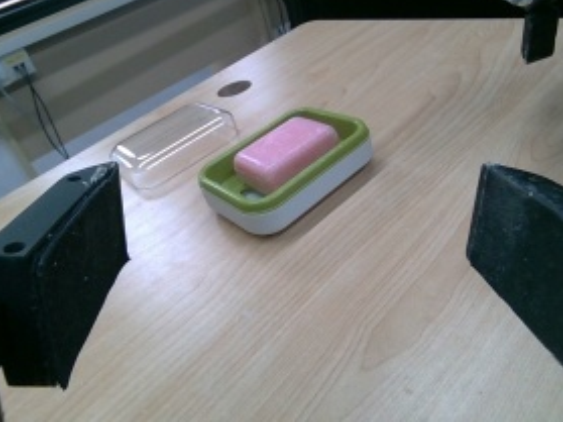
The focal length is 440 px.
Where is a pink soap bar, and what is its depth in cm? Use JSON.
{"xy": [285, 150], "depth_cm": 34.6}
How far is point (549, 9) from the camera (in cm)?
33.0
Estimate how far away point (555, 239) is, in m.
0.075
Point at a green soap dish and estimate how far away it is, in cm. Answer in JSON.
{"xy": [259, 213], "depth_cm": 31.3}
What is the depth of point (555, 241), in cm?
7.5
